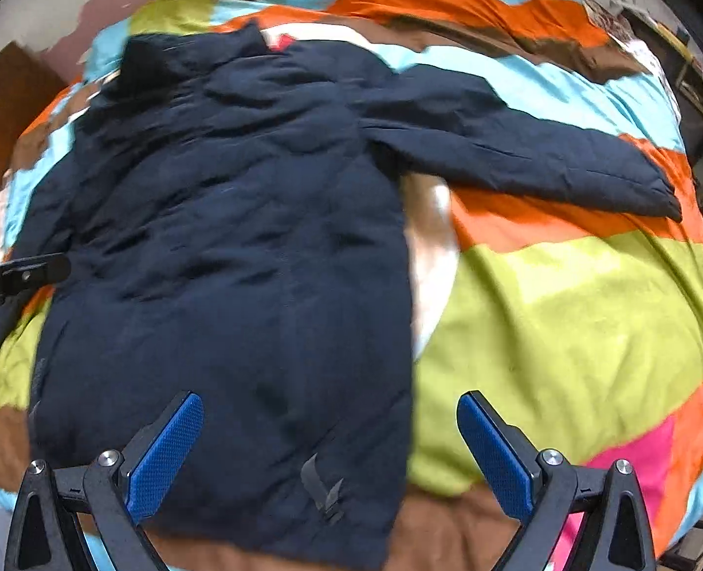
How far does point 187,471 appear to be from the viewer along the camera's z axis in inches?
7.26

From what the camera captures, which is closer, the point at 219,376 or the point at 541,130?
the point at 219,376

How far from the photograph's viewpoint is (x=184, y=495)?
18.0 centimetres

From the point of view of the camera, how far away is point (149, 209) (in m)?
0.316

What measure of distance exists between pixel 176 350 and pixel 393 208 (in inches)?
9.21

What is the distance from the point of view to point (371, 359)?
0.227 meters

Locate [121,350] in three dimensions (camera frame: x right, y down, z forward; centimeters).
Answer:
(-23.0, 6.2, 23.3)

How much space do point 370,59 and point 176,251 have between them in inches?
13.87

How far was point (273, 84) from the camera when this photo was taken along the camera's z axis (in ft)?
1.014

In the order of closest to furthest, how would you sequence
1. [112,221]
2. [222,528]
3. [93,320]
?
[222,528], [93,320], [112,221]

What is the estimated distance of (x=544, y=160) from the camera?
262 millimetres

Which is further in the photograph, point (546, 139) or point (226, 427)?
point (546, 139)

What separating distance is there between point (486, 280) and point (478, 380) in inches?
3.27

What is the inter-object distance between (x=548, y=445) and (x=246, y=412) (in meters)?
0.254

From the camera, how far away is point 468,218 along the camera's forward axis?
0.262 m

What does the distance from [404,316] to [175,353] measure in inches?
7.80

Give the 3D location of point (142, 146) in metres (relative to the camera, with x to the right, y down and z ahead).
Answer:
(-0.293, -0.207, 0.322)

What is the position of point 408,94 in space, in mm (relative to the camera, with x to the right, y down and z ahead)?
(68, -219, 292)

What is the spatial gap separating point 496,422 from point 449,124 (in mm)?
311

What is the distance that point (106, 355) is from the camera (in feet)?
0.750

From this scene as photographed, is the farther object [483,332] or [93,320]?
[93,320]

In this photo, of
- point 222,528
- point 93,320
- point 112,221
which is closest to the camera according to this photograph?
point 222,528

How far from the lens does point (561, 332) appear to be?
0.209m
